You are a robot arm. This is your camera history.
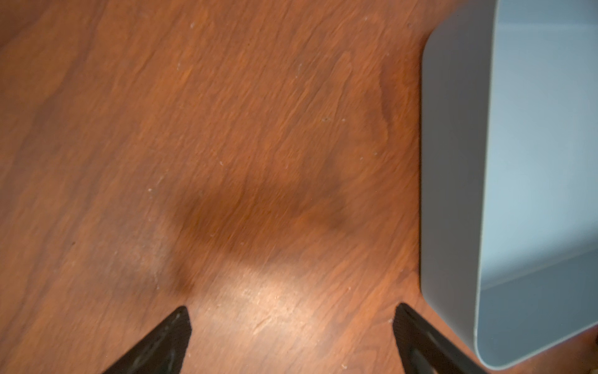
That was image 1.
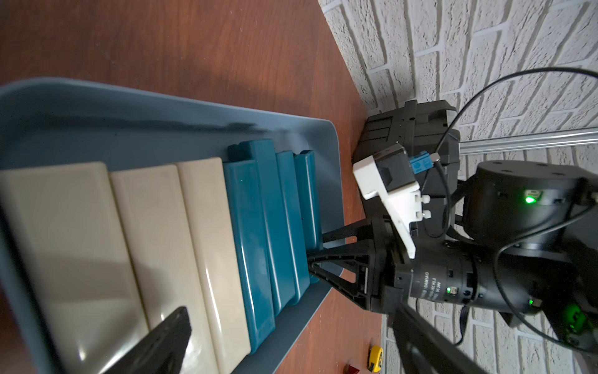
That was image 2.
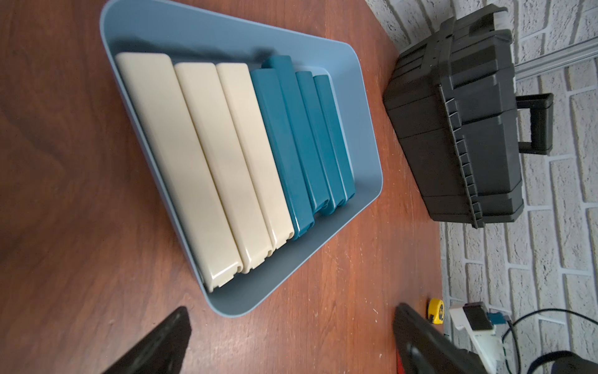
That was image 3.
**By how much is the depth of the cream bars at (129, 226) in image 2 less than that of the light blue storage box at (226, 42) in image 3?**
81 mm

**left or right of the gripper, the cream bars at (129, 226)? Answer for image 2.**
Left

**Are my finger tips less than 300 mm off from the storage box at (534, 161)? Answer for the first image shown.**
Yes

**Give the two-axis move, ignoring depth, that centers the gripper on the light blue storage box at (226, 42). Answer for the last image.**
56 mm left and 112 mm up

